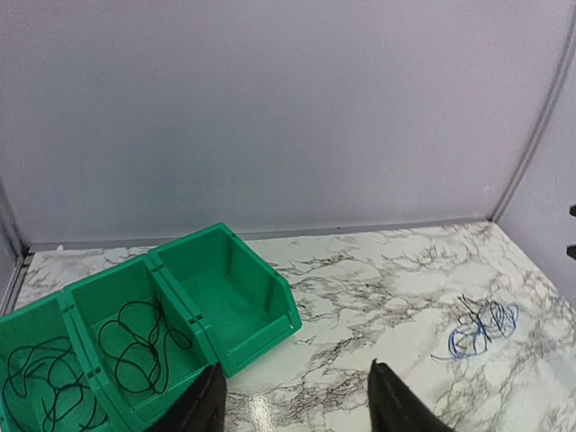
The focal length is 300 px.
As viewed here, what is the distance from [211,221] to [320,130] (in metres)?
0.25

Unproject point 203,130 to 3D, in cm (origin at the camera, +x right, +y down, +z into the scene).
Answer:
(-13.3, -13.6, 42.2)

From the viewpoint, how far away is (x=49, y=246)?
1.435 ft

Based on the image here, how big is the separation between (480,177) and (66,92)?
2.879 ft

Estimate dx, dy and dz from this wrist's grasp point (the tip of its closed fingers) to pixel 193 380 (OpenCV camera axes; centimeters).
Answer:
(-10.6, 11.2, 18.4)

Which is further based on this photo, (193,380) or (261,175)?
(261,175)

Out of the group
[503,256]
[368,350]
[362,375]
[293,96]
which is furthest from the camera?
[503,256]

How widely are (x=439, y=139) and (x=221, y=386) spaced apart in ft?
2.02

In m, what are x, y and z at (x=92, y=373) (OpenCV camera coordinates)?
(-0.192, 0.145, 0.221)

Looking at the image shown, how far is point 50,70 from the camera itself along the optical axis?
0.29 meters

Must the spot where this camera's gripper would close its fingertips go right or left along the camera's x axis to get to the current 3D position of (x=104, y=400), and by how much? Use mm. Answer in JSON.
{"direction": "left", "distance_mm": 177}

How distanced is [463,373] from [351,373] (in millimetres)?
181

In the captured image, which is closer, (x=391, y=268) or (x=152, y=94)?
(x=152, y=94)

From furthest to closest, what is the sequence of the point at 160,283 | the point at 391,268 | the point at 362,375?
the point at 391,268, the point at 362,375, the point at 160,283

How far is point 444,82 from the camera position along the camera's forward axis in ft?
1.57

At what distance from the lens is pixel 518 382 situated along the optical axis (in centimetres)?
35.0

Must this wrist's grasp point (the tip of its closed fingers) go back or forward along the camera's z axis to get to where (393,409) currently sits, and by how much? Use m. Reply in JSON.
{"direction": "back", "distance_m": 0.027}

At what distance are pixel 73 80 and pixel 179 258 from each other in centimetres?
29.8

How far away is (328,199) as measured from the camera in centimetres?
57.4

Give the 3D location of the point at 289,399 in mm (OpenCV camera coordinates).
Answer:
(-5, 208, 317)

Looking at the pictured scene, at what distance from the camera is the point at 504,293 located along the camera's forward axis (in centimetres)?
51.9

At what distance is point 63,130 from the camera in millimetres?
346

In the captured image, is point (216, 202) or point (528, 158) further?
point (528, 158)

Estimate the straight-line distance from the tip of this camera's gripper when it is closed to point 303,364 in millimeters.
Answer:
296

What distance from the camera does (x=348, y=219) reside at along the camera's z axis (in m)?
0.62

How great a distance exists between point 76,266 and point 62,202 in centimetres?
11.3

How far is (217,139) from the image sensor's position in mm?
438
